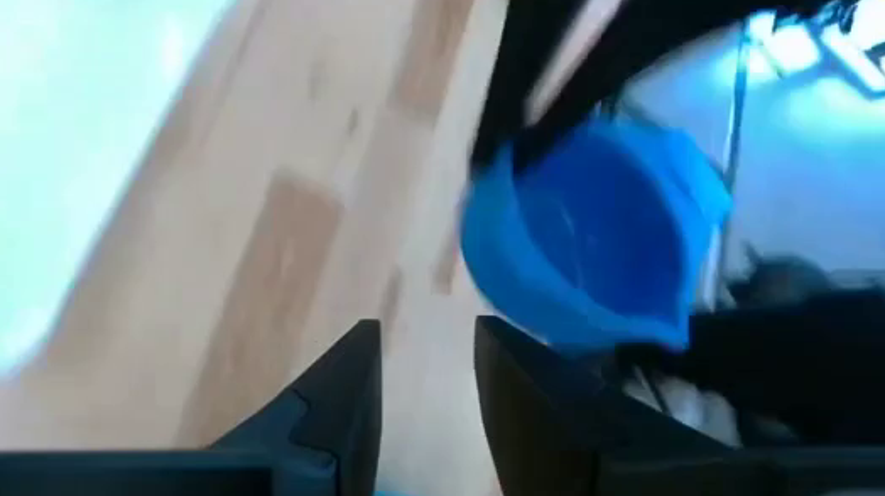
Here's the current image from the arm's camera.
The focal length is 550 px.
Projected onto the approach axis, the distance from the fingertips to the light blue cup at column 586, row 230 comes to 6 cm.
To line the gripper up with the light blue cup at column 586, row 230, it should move 5 cm right and 0 cm up.
